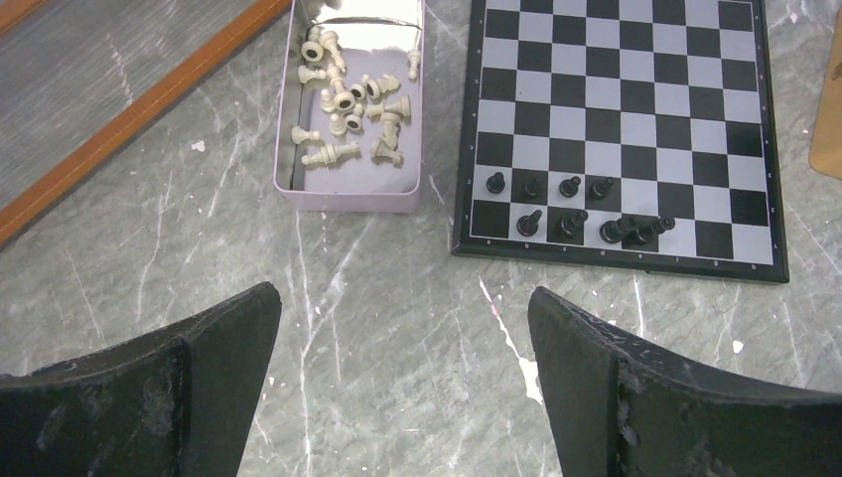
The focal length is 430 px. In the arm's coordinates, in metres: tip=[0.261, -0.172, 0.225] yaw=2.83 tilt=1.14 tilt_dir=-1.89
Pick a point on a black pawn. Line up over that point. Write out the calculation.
Black pawn: pixel (495, 183)
Where the gripper would land: (409, 326)
Error right in the picture ≈ 0.071 m
Error up in the picture ≈ 0.119 m
Picture right, in the arm's axes = (cos(yaw), sin(yaw)) = (cos(2.83), sin(2.83)) = (-0.952, 0.307)
Picture up, in the arm's axes = (-sin(yaw), cos(yaw)) = (-0.307, -0.952)
Move = error right × picture right + error up × picture up = 0.071 × (-0.952, 0.307) + 0.119 × (-0.307, -0.952) = (-0.104, -0.091) m
Target = tip + move = (0.261, -0.172) + (-0.104, -0.091) = (0.157, -0.263) m
Distance to move = √((-0.104)² + (-0.091)²) = 0.138 m
Lined up already (within 0.02 m)? 0.138 ≥ 0.02, so no
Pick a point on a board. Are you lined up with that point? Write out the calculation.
Board: pixel (618, 86)
Where the gripper would land: (409, 326)
Error right in the picture ≈ 0.186 m
Error up in the picture ≈ 0.214 m
Picture right, in the arm's axes = (cos(yaw), sin(yaw)) = (cos(2.83), sin(2.83)) = (-0.952, 0.307)
Picture up, in the arm's axes = (-sin(yaw), cos(yaw)) = (-0.307, -0.952)
Move = error right × picture right + error up × picture up = 0.186 × (-0.952, 0.307) + 0.214 × (-0.307, -0.952) = (-0.243, -0.147) m
Target = tip + move = (0.261, -0.172) + (-0.243, -0.147) = (0.018, -0.319) m
Distance to move = √((-0.243)² + (-0.147)²) = 0.284 m
Lined up (within 0.02 m)? 0.284 ≥ 0.02, so no
